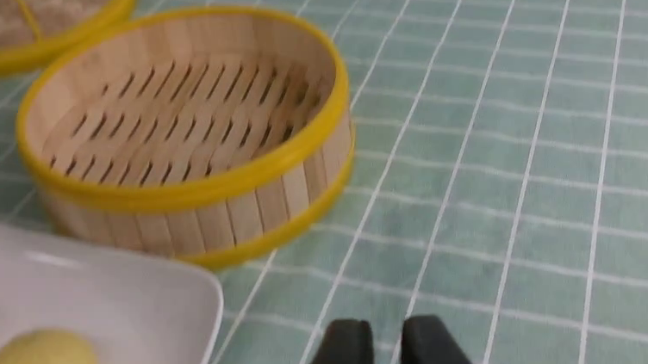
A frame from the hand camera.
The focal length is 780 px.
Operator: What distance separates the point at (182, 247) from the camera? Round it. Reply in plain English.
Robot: The point at (182, 247) sits 19 in from the camera.
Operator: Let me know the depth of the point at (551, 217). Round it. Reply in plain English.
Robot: From the lens, the point at (551, 217) is about 20 in away.
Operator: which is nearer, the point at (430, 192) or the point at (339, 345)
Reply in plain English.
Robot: Comparing the point at (430, 192) with the point at (339, 345), the nearer to the camera is the point at (339, 345).
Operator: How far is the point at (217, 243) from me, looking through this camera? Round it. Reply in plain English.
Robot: The distance between the lens and the point at (217, 243) is 19 in.
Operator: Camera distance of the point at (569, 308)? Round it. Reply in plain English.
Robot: The depth of the point at (569, 308) is 18 in.
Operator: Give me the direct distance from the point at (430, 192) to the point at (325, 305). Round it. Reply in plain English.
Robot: The actual distance between the point at (430, 192) and the point at (325, 305) is close to 5 in.
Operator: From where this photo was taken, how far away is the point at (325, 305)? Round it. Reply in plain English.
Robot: From the lens, the point at (325, 305) is about 18 in away.
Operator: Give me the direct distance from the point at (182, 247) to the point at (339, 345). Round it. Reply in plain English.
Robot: From the point at (182, 247) to the point at (339, 345) it is 15 in.
